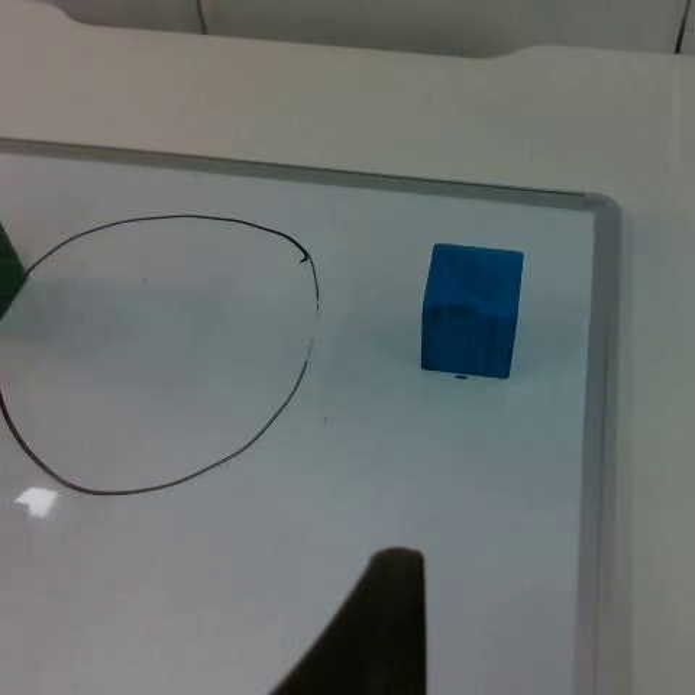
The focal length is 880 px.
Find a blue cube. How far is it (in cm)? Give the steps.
Position in the image: (472, 309)
Opposite edges: (463, 377), (477, 246)
Size in the image = √((477 − 463)² + (377 − 246)²) = 132 px
True size ≈ 7.1 cm
Depth = focal length × true size / size in the image = 880 × 7.1 / 132 = 47.3 cm
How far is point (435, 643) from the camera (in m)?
0.38
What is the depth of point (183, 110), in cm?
64.3
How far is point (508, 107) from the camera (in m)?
0.66
